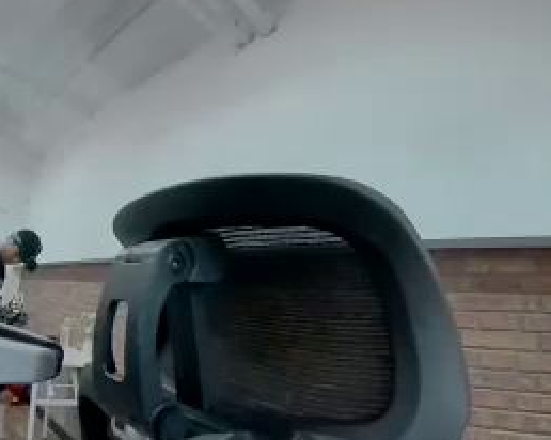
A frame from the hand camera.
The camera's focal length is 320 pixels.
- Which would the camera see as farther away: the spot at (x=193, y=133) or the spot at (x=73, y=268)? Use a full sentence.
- Looking at the spot at (x=193, y=133) and the spot at (x=73, y=268), the one further back is the spot at (x=73, y=268).
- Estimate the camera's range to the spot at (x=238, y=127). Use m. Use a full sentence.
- The camera's distance to the spot at (x=238, y=127) comes out to 1.74 m.
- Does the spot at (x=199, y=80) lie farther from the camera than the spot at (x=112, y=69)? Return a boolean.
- false
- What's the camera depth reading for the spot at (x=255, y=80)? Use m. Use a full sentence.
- The z-distance from the camera to the spot at (x=255, y=80) is 1.82 m.
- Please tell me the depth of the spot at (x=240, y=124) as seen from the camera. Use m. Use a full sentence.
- The distance between the lens and the spot at (x=240, y=124) is 1.74 m.
